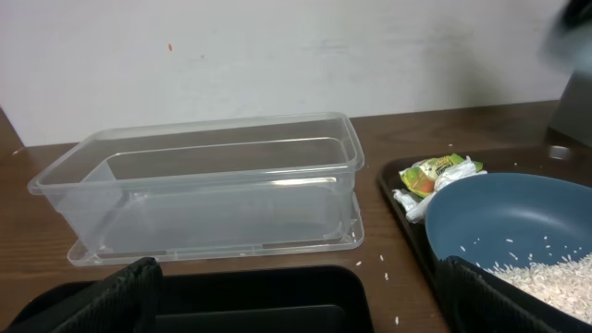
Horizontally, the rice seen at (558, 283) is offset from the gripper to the right.
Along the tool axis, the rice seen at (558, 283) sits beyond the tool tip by 0.115 metres.
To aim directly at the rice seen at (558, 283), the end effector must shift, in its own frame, down.
